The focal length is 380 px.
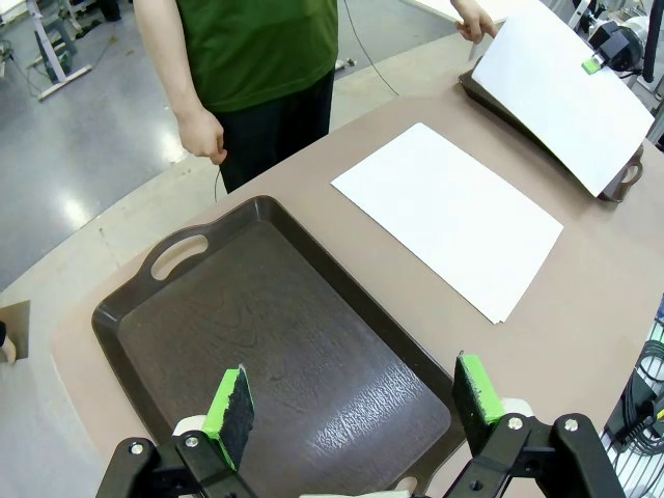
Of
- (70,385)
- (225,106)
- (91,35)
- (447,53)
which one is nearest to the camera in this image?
(70,385)

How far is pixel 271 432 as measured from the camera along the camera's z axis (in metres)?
0.361

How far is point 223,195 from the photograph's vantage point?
5.213 feet

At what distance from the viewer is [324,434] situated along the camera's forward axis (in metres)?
0.364

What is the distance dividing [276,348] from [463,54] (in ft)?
8.793

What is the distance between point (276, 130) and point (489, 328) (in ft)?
1.887

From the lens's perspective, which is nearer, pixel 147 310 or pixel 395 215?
pixel 147 310

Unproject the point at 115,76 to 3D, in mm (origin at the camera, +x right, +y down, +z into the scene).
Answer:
(-1510, -1247, 2113)

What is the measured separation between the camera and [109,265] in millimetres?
1389

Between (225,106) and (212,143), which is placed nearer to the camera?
(212,143)

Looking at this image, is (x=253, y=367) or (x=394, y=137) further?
(x=394, y=137)

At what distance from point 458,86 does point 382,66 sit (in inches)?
68.49

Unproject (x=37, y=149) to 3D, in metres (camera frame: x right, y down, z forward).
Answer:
(-1.827, -0.651, 1.760)

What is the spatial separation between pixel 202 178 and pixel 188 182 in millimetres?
71

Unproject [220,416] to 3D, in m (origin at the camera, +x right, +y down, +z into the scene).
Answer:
(-0.034, 0.049, 0.104)

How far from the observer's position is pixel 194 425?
0.333 feet

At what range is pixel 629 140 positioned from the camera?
1.458 feet

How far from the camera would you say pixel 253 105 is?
668 millimetres

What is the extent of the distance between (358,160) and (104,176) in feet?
5.431

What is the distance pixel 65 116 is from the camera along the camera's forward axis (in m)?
1.911

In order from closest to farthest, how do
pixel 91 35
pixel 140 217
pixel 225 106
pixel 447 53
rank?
pixel 225 106 → pixel 140 217 → pixel 447 53 → pixel 91 35

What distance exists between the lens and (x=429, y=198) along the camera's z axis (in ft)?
1.727

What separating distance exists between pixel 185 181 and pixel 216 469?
5.663ft
